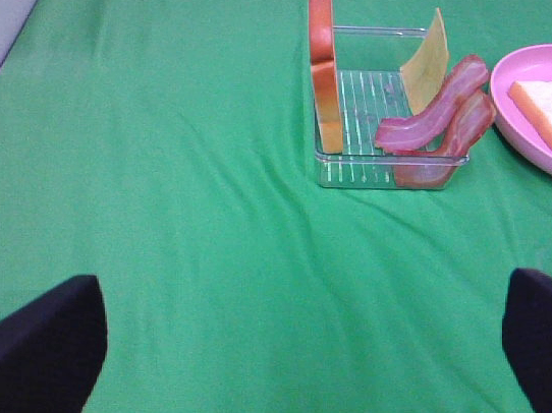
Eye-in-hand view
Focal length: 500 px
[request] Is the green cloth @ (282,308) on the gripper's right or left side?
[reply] left
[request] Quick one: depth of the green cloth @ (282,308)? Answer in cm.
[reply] 38.4
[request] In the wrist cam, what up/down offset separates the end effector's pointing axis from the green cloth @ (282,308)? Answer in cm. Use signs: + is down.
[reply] 15.9
